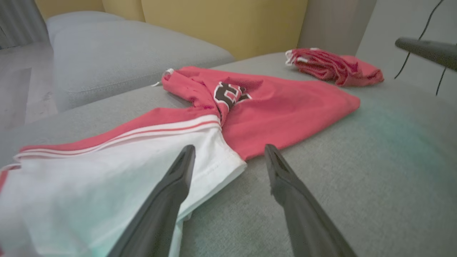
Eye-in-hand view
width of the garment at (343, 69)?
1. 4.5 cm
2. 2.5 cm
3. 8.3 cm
1
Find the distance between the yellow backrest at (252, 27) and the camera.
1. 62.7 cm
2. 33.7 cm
1
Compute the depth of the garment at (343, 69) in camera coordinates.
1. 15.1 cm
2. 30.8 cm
2
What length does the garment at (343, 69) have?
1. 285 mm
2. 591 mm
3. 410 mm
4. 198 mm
4
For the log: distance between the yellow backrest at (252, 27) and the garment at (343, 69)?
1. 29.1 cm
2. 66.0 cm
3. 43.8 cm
3
